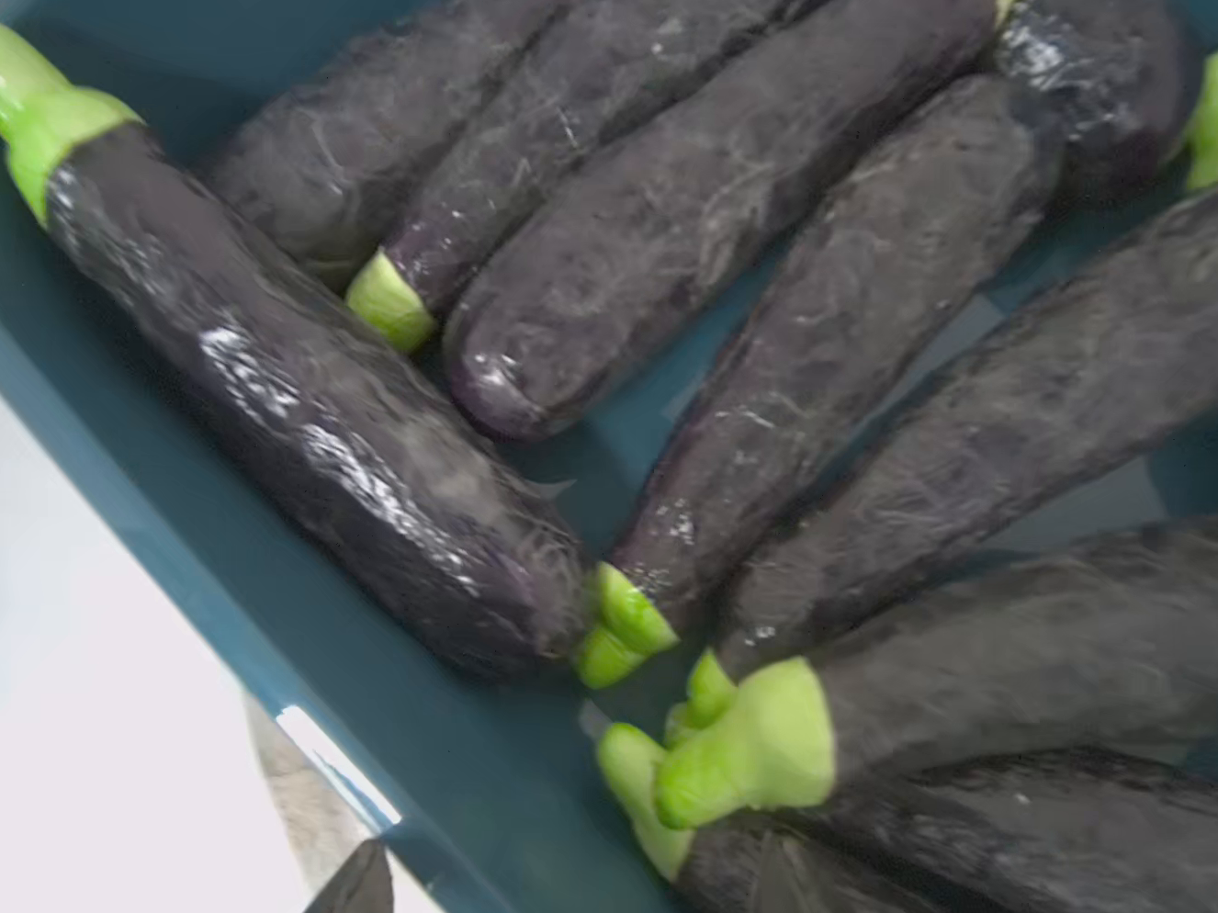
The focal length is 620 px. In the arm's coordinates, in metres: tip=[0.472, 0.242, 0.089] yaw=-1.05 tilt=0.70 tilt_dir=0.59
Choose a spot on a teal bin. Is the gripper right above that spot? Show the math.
Teal bin: pixel (186, 18)
Going straight down, the gripper lands at: (588, 787)
Gap right in the picture ≈ -0.086 m
Gap up in the picture ≈ 0.154 m
Picture right, in the arm's axes = (cos(yaw), sin(yaw)) = (cos(-1.05), sin(-1.05)) = (0.498, -0.867)
Picture up, in the arm's axes = (-sin(yaw), cos(yaw)) = (0.867, 0.498)
Move = gap right × picture right + gap up × picture up = -0.086 × (0.498, -0.867) + 0.154 × (0.867, 0.498) = (0.091, 0.151) m
New position = tip + move = (0.472, 0.242) + (0.091, 0.151) = (0.563, 0.393) m
Distance to move = √(0.091² + 0.151²) = 0.176 m
Lined up (within 0.02 m)? 0.176 ≥ 0.02, so no
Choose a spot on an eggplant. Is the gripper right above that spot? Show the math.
Eggplant: pixel (338, 428)
Going straight down, the gripper lands at: (588, 787)
Gap right in the picture ≈ -0.042 m
Gap up in the picture ≈ 0.066 m
Picture right, in the arm's axes = (cos(yaw), sin(yaw)) = (cos(-1.05), sin(-1.05)) = (0.498, -0.867)
Picture up, in the arm's axes = (-sin(yaw), cos(yaw)) = (0.867, 0.498)
Move = gap right × picture right + gap up × picture up = -0.042 × (0.498, -0.867) + 0.066 × (0.867, 0.498) = (0.036, 0.069) m
New position = tip + move = (0.472, 0.242) + (0.036, 0.069) = (0.508, 0.311) m
Distance to move = √(0.036² + 0.069²) = 0.078 m
Lined up (within 0.02 m)? 0.078 ≥ 0.02, so no
